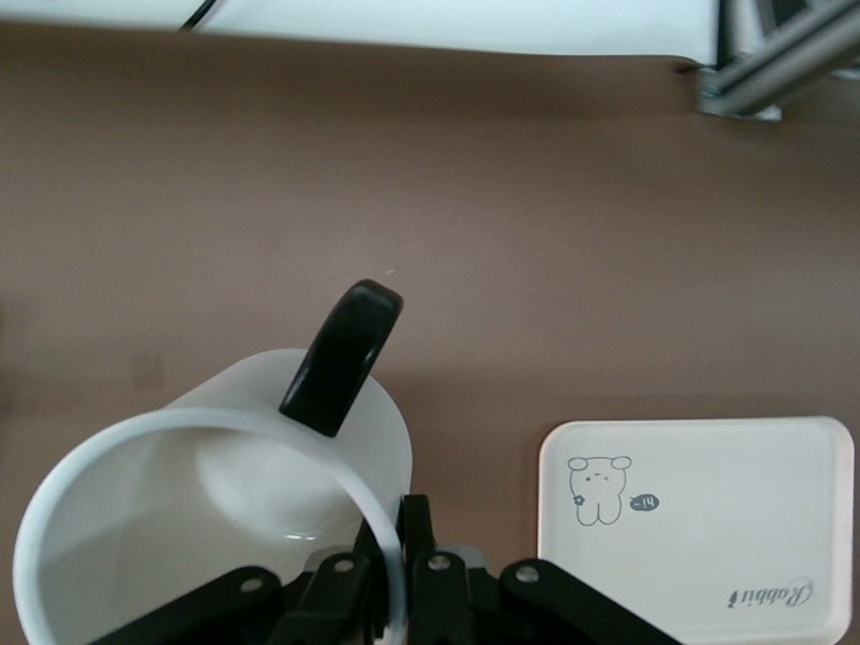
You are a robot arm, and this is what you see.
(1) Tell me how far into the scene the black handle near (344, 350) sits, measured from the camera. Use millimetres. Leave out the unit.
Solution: 143
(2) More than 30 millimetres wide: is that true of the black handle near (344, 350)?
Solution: nope
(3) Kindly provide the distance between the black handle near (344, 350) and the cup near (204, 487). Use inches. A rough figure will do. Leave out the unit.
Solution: 4
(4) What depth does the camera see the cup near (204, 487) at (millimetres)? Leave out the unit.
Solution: 192
